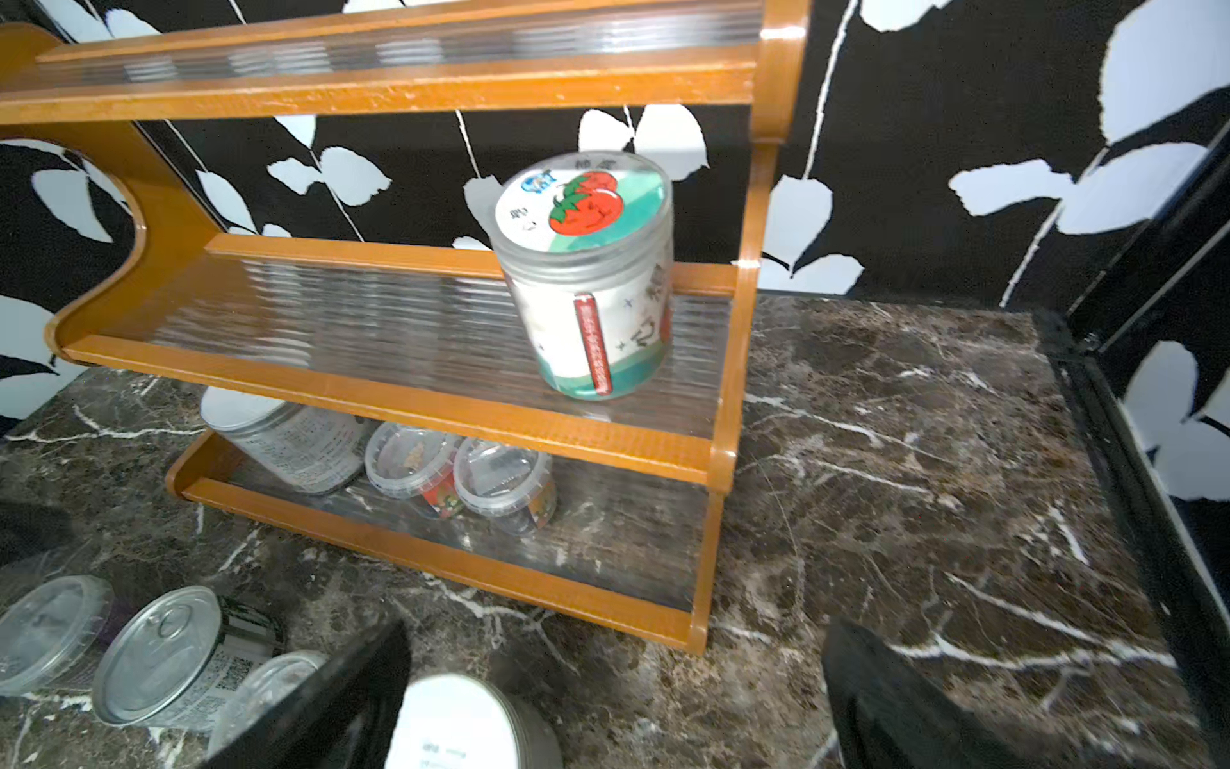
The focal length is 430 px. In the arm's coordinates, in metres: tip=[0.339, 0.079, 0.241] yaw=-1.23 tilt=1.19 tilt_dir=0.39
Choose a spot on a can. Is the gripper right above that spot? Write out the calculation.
Can: at (177, 663)
Spot straight below the gripper: (657, 745)
Offset right in the image ≈ -0.301 m
Offset up in the image ≈ 0.035 m
Image right, in the arm's axes = (cos(yaw), sin(yaw)) = (cos(-1.23), sin(-1.23)) = (0.334, -0.942)
Image up, in the arm's axes = (-sin(yaw), cos(yaw)) = (0.942, 0.334)
Move = offset right * image right + offset up * image up = -0.301 * (0.334, -0.942) + 0.035 * (0.942, 0.334) = (-0.068, 0.295) m
New position = tip + move = (0.339, 0.079) + (-0.068, 0.295) = (0.271, 0.374) m
Length of the move = sqrt((-0.068)^2 + 0.295^2) = 0.303 m
Lined up (within 0.02 m)? 0.303 >= 0.02, so no
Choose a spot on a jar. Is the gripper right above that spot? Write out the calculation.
Jar: at (583, 233)
Spot straight below the gripper: (657, 745)
Offset right in the image ≈ -0.011 m
Offset up in the image ≈ 0.137 m
Image right, in the arm's axes = (cos(yaw), sin(yaw)) = (cos(-1.23), sin(-1.23)) = (0.334, -0.942)
Image up, in the arm's axes = (-sin(yaw), cos(yaw)) = (0.942, 0.334)
Move = offset right * image right + offset up * image up = -0.011 * (0.334, -0.942) + 0.137 * (0.942, 0.334) = (0.125, 0.056) m
New position = tip + move = (0.339, 0.079) + (0.125, 0.056) = (0.464, 0.135) m
Length of the move = sqrt(0.125^2 + 0.056^2) = 0.137 m
Lined up (within 0.02 m)? 0.137 >= 0.02, so no
